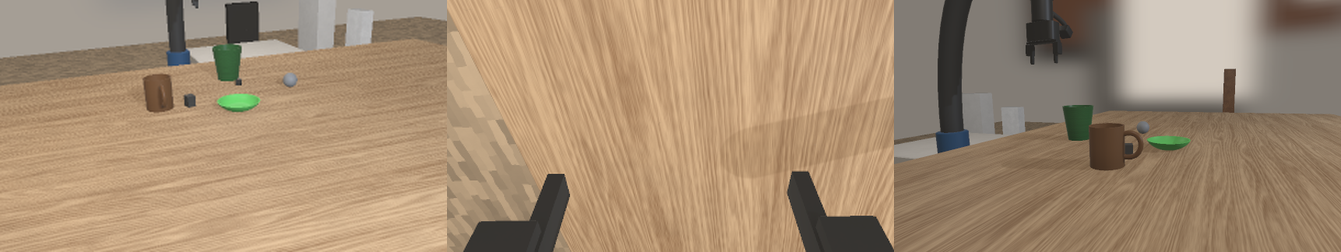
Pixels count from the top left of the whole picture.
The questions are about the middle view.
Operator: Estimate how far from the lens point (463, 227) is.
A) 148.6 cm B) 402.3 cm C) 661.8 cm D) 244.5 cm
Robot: A)
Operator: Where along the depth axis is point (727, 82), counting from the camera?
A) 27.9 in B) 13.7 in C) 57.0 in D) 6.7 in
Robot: B)
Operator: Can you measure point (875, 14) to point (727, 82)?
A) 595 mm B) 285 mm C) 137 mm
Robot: C)
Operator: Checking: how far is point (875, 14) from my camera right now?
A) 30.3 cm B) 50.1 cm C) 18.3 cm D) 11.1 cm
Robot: A)
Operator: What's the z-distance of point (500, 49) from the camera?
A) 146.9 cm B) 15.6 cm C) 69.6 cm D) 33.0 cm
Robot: D)
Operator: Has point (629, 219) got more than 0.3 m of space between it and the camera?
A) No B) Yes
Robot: B)
